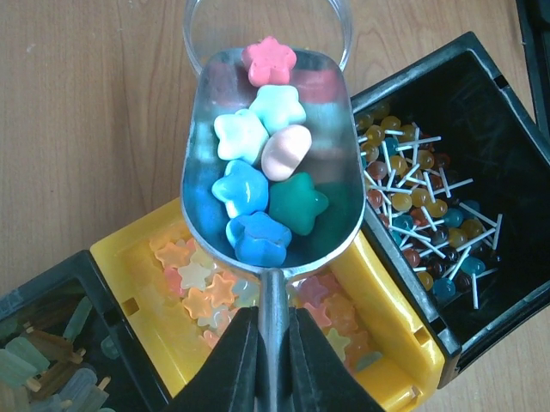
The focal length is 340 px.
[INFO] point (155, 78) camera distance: 10.0 inches
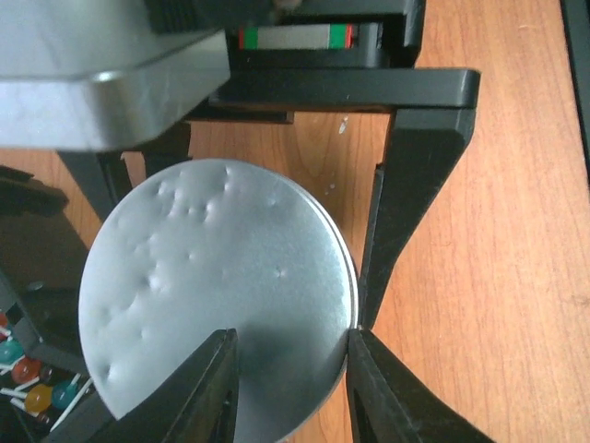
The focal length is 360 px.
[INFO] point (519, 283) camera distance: 6.8 inches
